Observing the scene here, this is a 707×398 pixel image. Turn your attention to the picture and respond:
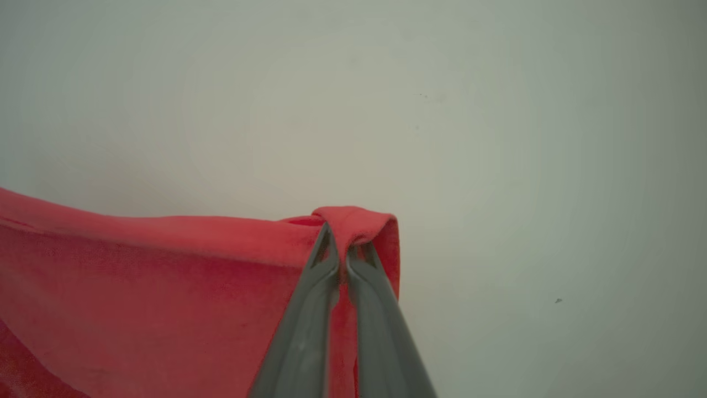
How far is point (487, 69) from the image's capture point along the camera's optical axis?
280 mm

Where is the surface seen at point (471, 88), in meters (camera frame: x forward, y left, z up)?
(0.283, -0.123, 0.138)

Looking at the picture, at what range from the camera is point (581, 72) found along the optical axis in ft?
0.856

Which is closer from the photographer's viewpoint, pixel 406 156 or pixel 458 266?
pixel 406 156

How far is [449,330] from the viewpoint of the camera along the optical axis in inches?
12.03

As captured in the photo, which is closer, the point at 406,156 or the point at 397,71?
the point at 406,156

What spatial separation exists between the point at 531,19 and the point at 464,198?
197 mm

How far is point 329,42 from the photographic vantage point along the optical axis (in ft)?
0.969

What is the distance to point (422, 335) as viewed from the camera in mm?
313

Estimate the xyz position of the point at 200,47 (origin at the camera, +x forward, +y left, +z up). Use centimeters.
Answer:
(27.0, 15.9, 17.6)

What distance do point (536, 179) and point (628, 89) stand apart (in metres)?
0.138

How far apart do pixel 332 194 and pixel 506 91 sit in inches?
8.20

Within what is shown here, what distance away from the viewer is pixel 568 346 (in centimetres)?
29.1

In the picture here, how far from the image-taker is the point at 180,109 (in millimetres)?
273

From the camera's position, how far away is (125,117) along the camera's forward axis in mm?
285

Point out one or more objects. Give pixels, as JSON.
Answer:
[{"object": "red garment", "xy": [138, 287]}]

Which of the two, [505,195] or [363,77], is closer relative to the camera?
[505,195]

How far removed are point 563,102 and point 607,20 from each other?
8.9 cm
